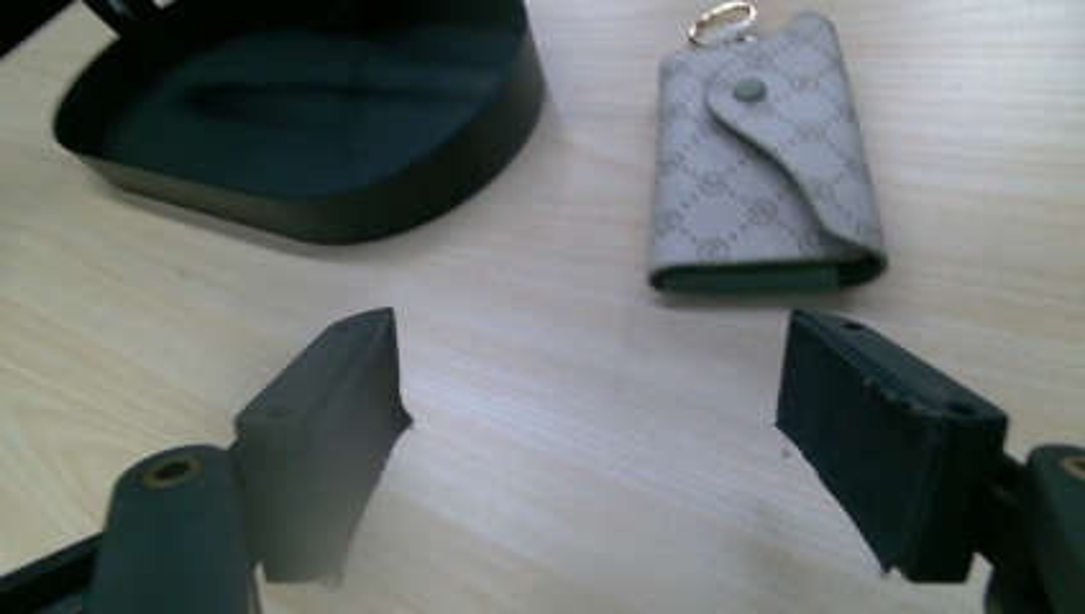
140 millimetres wide hole, the beige patterned key pouch at (766, 208) pass or not
Reply YES or NO.
Answer:
YES
